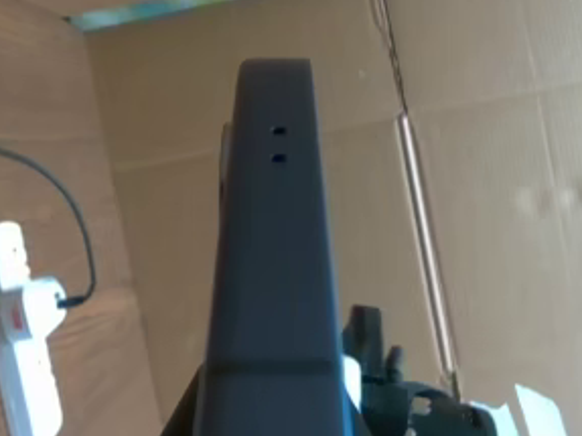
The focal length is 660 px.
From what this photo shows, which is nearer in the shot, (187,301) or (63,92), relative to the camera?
(63,92)

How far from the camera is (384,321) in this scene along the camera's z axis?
3.156 feet

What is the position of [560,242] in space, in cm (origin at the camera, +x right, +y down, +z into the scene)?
(37.5, 3.3, 92.8)

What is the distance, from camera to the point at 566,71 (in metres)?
0.897

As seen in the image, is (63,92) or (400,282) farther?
(400,282)

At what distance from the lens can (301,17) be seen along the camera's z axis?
0.920m

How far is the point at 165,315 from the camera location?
0.989 m

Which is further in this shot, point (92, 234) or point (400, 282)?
point (400, 282)

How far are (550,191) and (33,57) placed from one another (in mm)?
704

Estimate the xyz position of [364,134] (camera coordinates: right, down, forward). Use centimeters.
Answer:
(10.3, -11.9, 93.3)

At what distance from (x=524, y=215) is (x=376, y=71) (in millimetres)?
288

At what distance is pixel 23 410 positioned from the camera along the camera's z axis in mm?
600

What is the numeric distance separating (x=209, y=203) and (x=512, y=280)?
44.3 cm

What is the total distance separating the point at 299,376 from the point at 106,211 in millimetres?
893

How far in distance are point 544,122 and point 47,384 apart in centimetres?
70.5

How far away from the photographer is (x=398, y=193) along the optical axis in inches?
36.95

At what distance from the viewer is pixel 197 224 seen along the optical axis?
0.971 metres

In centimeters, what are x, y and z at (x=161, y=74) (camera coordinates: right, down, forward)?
(-19.0, -21.1, 94.9)

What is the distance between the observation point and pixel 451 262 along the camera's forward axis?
944 mm

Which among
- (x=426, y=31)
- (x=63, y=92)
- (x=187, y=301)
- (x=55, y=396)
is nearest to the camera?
(x=55, y=396)

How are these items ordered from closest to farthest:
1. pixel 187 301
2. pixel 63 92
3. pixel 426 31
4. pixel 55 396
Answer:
pixel 55 396 → pixel 63 92 → pixel 426 31 → pixel 187 301

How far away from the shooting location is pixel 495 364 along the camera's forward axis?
0.956 metres

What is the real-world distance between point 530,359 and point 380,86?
1.444 feet
